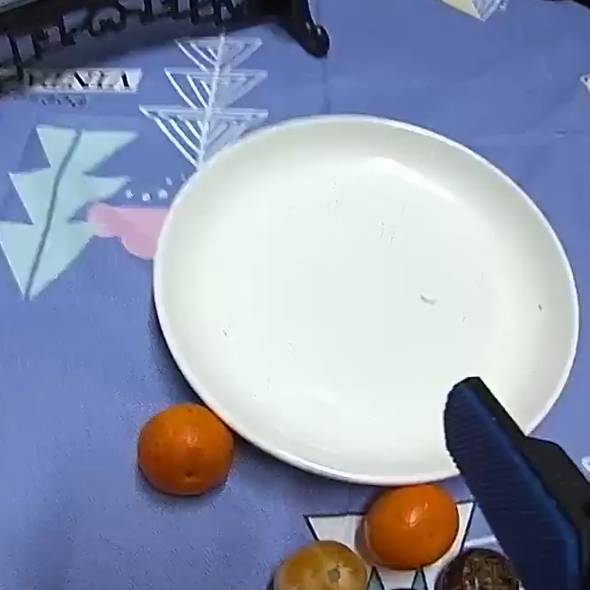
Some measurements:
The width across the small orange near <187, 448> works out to four centimetres.
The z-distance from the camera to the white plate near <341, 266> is thirty-four centimetres.
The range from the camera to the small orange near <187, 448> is twenty-three centimetres.
